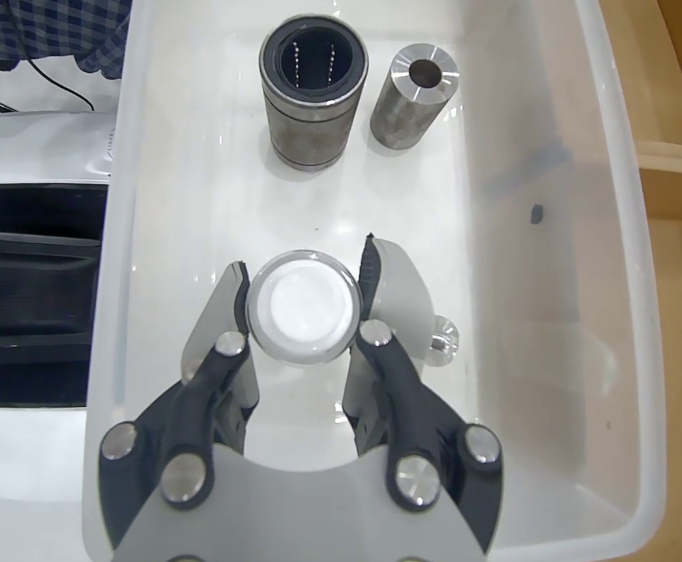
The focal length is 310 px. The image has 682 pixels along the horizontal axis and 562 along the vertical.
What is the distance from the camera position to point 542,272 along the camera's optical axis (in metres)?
0.159

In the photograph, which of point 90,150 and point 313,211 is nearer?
point 313,211

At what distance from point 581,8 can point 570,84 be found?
0.107ft

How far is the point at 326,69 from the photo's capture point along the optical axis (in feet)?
0.515

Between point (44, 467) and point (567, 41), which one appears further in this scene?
point (44, 467)

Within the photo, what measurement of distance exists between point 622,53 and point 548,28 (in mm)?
177

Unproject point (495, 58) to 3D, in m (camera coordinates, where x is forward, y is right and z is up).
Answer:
(0.188, 0.096, 0.137)

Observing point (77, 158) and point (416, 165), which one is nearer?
point (416, 165)

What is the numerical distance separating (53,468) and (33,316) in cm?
22.7

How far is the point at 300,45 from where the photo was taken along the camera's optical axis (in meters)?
0.146

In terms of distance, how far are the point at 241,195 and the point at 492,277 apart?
6.60 inches

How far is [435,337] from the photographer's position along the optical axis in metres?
0.157

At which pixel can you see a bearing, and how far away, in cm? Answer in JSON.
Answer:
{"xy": [313, 109], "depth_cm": 13.9}

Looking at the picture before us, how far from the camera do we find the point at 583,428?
0.136 m

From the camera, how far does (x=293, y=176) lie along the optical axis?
0.204 metres

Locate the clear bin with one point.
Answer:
[620, 257]

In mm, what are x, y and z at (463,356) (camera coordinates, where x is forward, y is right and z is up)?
(207, 77, -49)

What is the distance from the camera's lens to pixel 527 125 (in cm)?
16.4

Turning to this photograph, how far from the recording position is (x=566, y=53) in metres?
0.136
